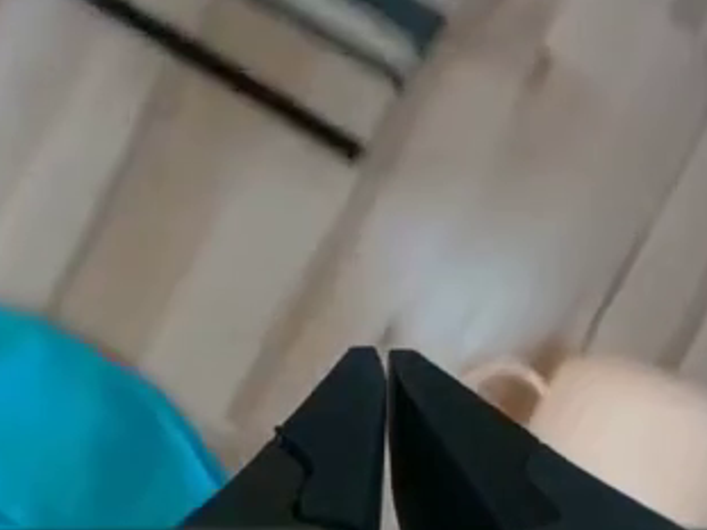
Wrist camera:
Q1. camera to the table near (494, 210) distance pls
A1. ~0.348 m

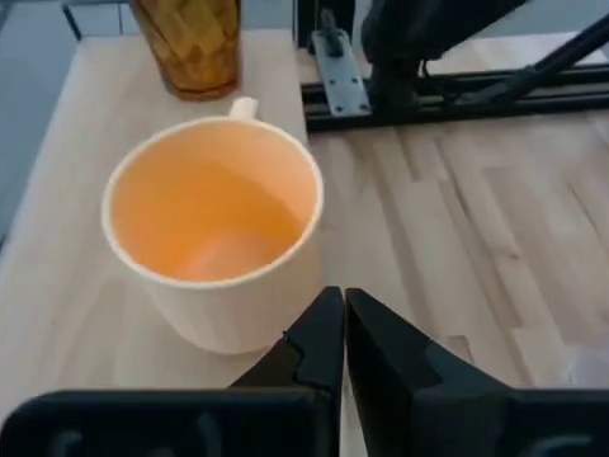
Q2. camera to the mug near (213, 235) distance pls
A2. ~0.211 m

